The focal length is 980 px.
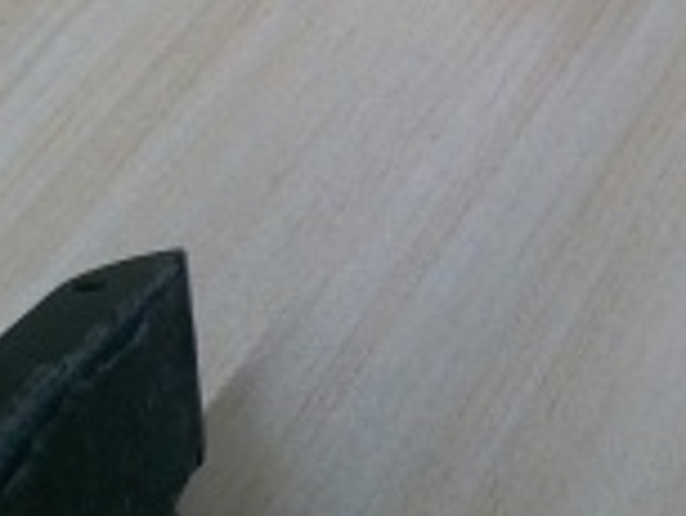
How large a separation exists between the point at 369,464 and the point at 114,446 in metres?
0.034

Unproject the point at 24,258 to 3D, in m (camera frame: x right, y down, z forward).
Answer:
(-0.036, 0.000, 0.121)

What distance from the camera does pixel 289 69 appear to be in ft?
0.423

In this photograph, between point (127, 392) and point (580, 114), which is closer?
point (127, 392)

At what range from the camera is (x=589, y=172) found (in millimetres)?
116

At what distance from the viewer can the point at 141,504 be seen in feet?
0.270

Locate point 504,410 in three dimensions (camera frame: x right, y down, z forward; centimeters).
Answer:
(1.8, 1.6, 10.4)

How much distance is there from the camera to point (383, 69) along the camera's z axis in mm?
127

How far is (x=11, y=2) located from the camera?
140 millimetres

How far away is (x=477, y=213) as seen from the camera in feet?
0.379

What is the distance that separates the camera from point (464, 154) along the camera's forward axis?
11.9 cm

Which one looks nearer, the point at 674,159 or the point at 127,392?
the point at 127,392

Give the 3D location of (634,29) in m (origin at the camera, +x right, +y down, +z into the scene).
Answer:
(0.039, -0.030, 0.125)

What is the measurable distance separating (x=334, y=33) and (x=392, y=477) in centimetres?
6.0

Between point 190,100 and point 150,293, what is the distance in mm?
51

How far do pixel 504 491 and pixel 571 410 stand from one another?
0.45 inches

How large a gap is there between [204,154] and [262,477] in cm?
4.2

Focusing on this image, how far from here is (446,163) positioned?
0.119m

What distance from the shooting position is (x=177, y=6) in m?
0.136
